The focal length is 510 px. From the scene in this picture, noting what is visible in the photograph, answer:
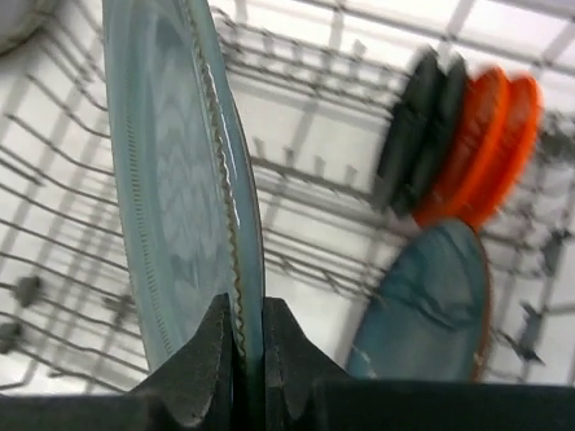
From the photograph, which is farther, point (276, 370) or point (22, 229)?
point (22, 229)

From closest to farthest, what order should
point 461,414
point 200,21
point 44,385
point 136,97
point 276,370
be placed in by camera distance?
point 461,414
point 276,370
point 200,21
point 136,97
point 44,385

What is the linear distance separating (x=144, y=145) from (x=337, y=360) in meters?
0.336

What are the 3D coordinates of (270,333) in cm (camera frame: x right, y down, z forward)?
(-0.4, 2.6, 11.0)

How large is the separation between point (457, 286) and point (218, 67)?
238 millimetres

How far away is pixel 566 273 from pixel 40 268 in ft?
1.777

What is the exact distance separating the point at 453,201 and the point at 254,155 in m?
0.232

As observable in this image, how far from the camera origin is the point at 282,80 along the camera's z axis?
581 millimetres

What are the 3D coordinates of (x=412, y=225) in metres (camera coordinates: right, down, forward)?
(0.127, 0.011, 0.530)

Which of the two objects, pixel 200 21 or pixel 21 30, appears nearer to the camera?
pixel 200 21

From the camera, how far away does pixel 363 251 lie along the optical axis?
1.732 ft

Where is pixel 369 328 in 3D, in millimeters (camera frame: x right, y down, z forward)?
(73, 101, 458)

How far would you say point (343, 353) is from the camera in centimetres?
50.2

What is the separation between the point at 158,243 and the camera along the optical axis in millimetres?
240

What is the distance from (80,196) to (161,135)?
375mm

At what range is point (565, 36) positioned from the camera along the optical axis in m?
0.585

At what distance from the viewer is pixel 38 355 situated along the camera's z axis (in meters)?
0.508

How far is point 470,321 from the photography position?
29.8 cm

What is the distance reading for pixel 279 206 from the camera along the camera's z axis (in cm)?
54.2

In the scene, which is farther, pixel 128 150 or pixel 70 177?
pixel 70 177

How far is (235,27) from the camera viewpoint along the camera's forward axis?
59.4 centimetres

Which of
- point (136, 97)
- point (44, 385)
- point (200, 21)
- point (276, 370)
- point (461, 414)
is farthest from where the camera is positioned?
point (44, 385)

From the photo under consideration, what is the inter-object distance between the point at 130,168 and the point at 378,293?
284 mm
